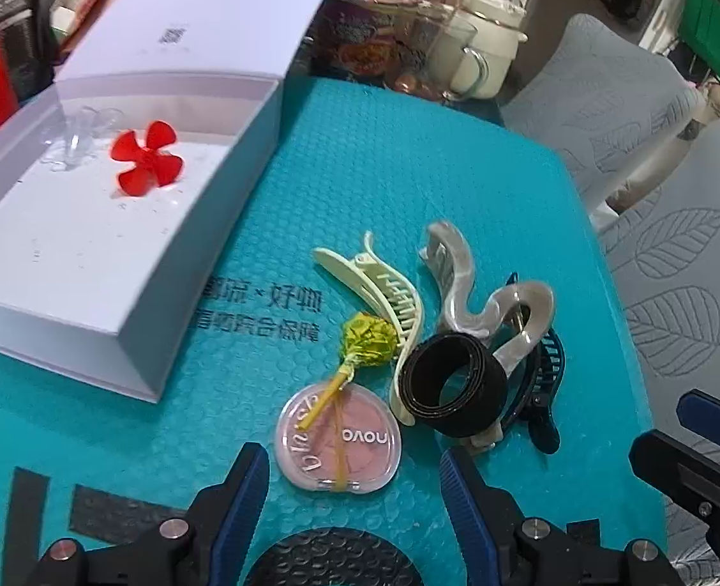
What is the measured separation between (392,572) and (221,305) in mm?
155

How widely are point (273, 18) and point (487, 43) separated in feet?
0.850

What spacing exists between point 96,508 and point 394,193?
26.3cm

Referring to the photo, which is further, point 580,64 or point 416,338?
point 580,64

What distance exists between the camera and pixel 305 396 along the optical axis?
16.3 centimetres

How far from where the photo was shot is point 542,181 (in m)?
0.322

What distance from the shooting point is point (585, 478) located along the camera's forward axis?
17.5 cm

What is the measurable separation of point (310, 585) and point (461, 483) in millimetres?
90

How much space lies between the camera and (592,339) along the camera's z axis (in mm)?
233

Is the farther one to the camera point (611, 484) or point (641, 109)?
point (641, 109)

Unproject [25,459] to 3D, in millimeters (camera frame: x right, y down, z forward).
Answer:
(-162, 72, 124)

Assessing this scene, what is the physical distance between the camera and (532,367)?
7.52 inches

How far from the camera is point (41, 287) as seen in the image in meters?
0.178

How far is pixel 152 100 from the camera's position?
0.852 ft

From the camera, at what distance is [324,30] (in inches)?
15.39

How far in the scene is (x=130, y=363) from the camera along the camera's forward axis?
0.431 ft

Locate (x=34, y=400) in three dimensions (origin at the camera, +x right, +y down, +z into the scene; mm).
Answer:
(-166, 47, 142)

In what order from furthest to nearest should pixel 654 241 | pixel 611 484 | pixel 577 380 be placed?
pixel 654 241, pixel 577 380, pixel 611 484

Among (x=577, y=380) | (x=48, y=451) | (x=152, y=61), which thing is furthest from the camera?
(x=152, y=61)

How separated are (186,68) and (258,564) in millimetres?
322

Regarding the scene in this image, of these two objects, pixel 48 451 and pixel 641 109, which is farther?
pixel 641 109

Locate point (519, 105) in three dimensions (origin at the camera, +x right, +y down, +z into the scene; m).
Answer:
(0.345, -0.421, 0.737)

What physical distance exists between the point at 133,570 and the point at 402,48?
44.2 cm
